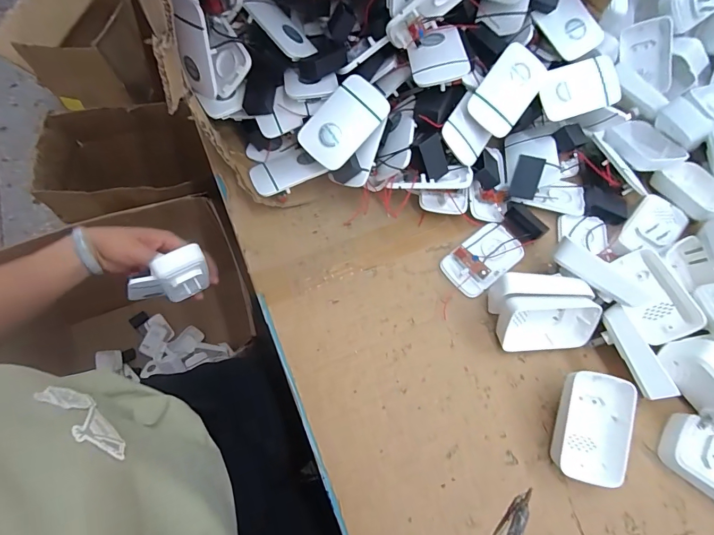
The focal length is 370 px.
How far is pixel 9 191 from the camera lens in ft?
4.39

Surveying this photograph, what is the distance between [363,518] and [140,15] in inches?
63.71

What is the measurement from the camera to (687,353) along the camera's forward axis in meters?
0.36

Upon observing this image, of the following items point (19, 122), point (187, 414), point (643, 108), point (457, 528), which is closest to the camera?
point (457, 528)

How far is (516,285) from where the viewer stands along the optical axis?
0.38m

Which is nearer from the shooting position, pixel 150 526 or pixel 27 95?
pixel 150 526

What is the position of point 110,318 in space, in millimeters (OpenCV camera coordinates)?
(-752, 155, 1140)

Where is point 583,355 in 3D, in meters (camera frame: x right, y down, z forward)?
(0.246, 0.095, 0.406)

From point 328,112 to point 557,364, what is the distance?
365 mm

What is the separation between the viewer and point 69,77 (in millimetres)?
1169

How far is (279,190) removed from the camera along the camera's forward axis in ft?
1.38

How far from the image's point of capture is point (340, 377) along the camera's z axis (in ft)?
1.26

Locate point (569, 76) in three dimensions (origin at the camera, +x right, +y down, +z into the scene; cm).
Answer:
(24.7, -22.3, 43.6)

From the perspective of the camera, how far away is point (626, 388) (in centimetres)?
35.3

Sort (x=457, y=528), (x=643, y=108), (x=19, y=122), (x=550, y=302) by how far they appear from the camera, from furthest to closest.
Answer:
(x=19, y=122), (x=643, y=108), (x=550, y=302), (x=457, y=528)

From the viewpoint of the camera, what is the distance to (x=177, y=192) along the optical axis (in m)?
0.90

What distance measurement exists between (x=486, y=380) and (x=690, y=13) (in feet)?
1.79

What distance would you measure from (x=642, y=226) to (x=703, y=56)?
0.27m

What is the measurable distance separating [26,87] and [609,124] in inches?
79.78

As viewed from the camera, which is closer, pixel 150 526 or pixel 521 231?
pixel 150 526

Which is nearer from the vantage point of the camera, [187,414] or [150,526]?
[150,526]

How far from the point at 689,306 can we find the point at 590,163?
7.94 inches

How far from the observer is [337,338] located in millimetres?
399
